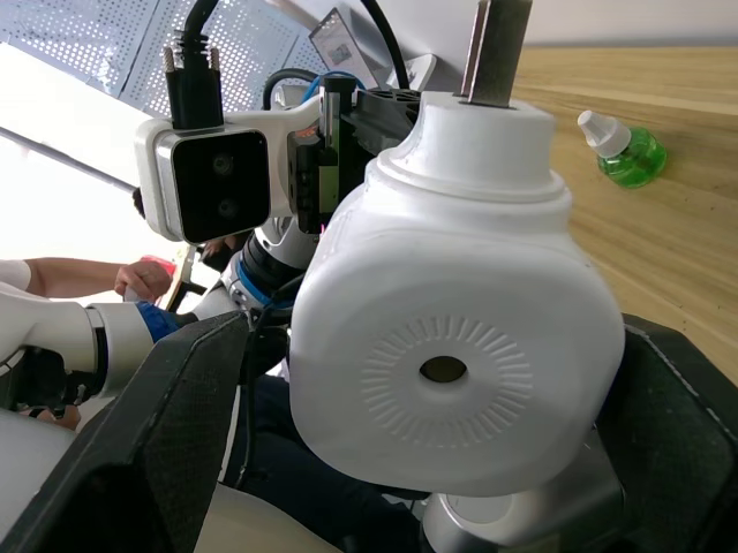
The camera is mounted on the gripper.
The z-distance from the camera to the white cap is 366 mm.
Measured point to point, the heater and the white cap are 365 mm apart.
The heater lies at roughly 78 mm from the camera.
